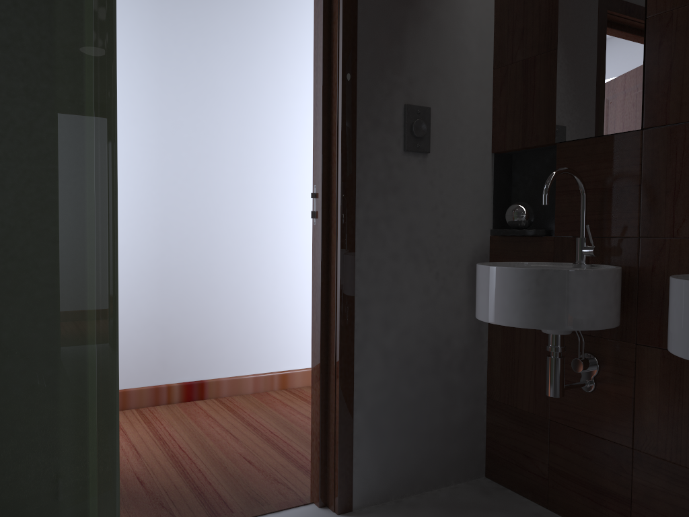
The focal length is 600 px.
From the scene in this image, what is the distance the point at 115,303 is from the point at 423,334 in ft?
4.63

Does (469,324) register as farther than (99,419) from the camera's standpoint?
Yes

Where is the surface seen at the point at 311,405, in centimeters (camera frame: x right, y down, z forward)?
(-12, 53, 215)

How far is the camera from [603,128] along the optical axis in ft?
6.12

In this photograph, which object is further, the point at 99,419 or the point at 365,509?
the point at 365,509

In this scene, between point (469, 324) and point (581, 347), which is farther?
point (469, 324)

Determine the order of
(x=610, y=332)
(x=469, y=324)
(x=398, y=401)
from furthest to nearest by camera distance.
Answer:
(x=469, y=324) → (x=398, y=401) → (x=610, y=332)

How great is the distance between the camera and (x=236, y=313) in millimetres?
3482

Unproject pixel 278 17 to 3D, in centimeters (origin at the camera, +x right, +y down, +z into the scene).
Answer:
(-39, -143, 353)

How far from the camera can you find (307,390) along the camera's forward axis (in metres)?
3.62

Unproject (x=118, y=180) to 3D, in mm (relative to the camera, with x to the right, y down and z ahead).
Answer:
(-1185, -408, 3133)

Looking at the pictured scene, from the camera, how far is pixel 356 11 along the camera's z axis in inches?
78.1

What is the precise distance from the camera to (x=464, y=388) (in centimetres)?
229

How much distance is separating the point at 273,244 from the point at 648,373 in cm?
229

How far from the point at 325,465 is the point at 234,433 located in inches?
34.4

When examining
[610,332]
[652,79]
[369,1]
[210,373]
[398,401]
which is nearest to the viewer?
[652,79]

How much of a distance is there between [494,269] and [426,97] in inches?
29.7

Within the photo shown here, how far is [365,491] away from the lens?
2082 mm

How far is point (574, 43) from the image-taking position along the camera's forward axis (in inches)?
76.9

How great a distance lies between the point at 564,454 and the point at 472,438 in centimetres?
39

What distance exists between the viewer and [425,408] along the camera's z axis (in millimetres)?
2197

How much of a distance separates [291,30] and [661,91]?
2409 millimetres

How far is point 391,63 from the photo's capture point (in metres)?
2.06
